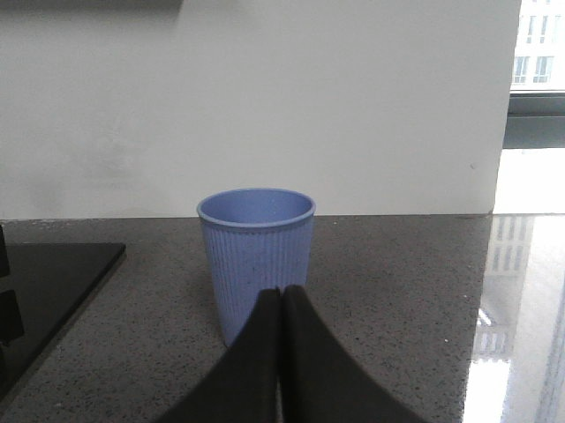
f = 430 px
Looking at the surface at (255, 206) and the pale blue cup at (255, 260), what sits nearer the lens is the pale blue cup at (255, 260).
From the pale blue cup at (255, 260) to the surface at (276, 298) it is 17 centimetres.
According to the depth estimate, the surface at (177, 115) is 55 centimetres from the camera.
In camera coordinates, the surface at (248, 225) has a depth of 26 centimetres.
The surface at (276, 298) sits 10 centimetres from the camera.
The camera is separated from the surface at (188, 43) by 53 centimetres.
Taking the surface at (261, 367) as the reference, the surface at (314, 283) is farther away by 34 centimetres.
